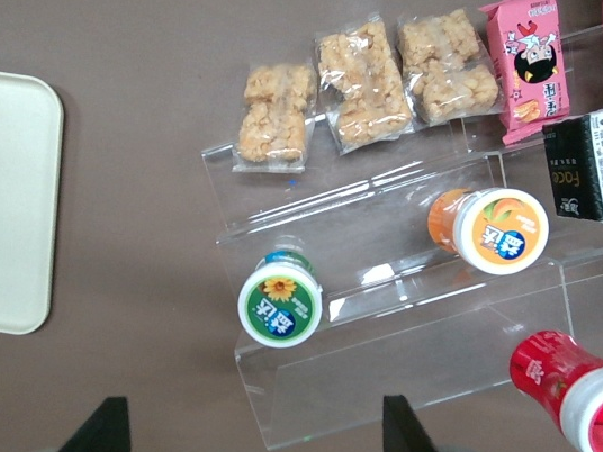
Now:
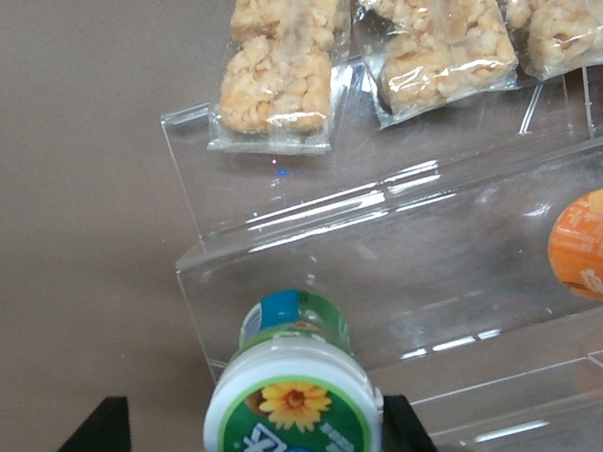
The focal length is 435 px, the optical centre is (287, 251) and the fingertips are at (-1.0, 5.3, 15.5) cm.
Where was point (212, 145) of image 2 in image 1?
[234, 169]
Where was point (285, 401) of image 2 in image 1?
[275, 287]
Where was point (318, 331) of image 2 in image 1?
[294, 261]
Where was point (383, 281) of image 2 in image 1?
[335, 245]
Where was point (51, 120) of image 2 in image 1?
[129, 154]
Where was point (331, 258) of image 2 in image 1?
[305, 232]
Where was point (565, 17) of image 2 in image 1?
[440, 91]
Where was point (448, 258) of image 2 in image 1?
[372, 230]
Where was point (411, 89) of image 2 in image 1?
[352, 133]
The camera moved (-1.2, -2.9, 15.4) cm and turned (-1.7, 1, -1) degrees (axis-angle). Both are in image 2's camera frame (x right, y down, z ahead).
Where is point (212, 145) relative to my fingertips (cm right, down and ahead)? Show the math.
Match in image 1: (234, 169)
Lens distortion: small, but the point shifts too little to triangulate reliably
Depth by eye: about 22.8 cm
Right of the camera = (x - centre x) * depth / focal length = (212 - 287) * 22.8 / 435 = -3.9 cm
Down from the camera = (y - centre y) * depth / focal length = (145 - 251) * 22.8 / 435 = -5.6 cm
From the fingertips = (right, down, depth) - fingertips = (-3.9, -5.6, 22.8) - (-1.0, 5.3, 15.5) = (-2.9, -10.9, 7.3) cm
If I closed now, would that point be between the fingertips? no
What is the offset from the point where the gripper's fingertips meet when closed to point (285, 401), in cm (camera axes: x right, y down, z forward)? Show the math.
Match in image 1: (275, 287)
Lens distortion: small
With the camera's turn undone = (275, 287) rotated by (1.7, -1, 1) degrees = (267, 274)
Disparity in y = 274 - 401 = -127 px
Pixels from centre = 274 - 251 = 23 px
Depth = (focal length * move down - pixels from centre * move ahead) / disparity = (435 * (-2.9) - 23 * 15.4) / (-127) = (-1261.5 - 354.2) / (-127) = -1615.7 / (-127) = 12.7 cm
Right of the camera = (x - centre x) * depth / focal length = (285 - 287) * 12.7 / 435 = -0.1 cm
Down from the camera = (y - centre y) * depth / focal length = (401 - 251) * 12.7 / 435 = 4.4 cm
From the fingertips = (right, down, depth) - fingertips = (-0.1, 4.4, 12.7) - (-1.0, 5.3, 15.5) = (0.9, -0.9, -2.8) cm
If I closed now, would that point be between the fingertips? maybe
